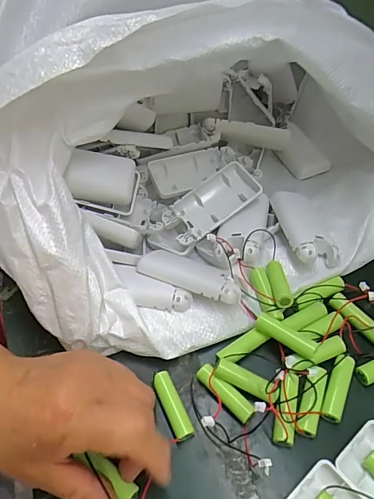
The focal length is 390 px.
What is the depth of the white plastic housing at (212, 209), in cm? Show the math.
Edge pixels: (176, 238), (256, 179)
Actual span ≈ 9.7 cm
Apparent span = sqrt((256 - 176)^2 + (238 - 179)^2) = 99 px
Depth = focal length * actual span / apparent span = 390 * 9.7 / 99 = 38.2 cm
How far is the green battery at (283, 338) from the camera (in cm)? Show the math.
Edge pixels: (256, 318), (315, 352)
Actual span ≈ 5.4 cm
Apparent span = sqrt((315 - 256)^2 + (352 - 318)^2) = 68 px
Depth = focal length * actual span / apparent span = 390 * 5.4 / 68 = 31.0 cm
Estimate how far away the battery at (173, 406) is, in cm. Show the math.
Edge pixels: (158, 371), (186, 438)
Actual span ≈ 5.3 cm
Apparent span = sqrt((186 - 158)^2 + (438 - 371)^2) = 73 px
Depth = focal length * actual span / apparent span = 390 * 5.3 / 73 = 28.3 cm
